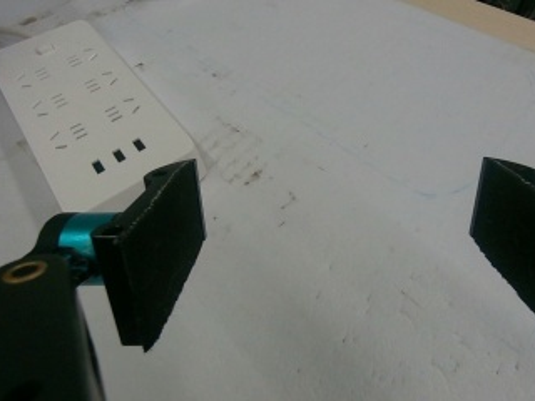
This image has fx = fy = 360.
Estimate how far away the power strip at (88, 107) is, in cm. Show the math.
True size ≈ 8.5 cm
Endpoints: (27, 139), (140, 81)
Apparent size = √((140 − 27)² + (139 − 81)²) = 127 px
Distance = focal length × true size / apparent size = 360 × 8.5 / 127 = 24.1 cm
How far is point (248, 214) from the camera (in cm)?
23.7
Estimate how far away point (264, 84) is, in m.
0.312
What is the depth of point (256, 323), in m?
0.197
